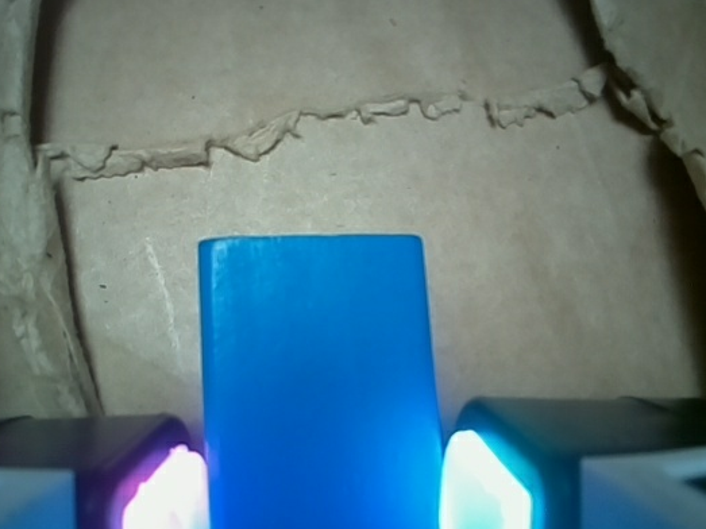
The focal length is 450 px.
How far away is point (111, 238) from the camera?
0.06m

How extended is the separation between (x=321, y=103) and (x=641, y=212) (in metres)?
0.06

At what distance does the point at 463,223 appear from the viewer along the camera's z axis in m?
0.08

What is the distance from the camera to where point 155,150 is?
68 mm

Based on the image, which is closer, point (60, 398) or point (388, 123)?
point (60, 398)

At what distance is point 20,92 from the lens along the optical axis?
0.06 metres

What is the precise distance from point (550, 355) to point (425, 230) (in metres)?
0.03

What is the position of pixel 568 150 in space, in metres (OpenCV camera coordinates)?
(0.039, -0.021, 0.084)

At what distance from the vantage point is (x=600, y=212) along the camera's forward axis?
0.08 metres

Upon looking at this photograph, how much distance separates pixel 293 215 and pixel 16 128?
45 millimetres

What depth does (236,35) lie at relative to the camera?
0.248 ft

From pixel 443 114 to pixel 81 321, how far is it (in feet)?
0.22

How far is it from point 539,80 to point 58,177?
0.09m

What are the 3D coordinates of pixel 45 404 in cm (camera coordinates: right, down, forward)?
(-4.2, 1.9, 5.5)

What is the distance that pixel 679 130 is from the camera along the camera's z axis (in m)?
0.09

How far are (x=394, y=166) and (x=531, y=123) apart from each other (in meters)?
0.03

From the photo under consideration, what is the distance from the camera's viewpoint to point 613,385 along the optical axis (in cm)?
7.6

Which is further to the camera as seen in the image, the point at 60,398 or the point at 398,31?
the point at 398,31

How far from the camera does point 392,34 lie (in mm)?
82

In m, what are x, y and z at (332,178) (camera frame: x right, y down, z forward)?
(-0.003, -0.014, 0.073)
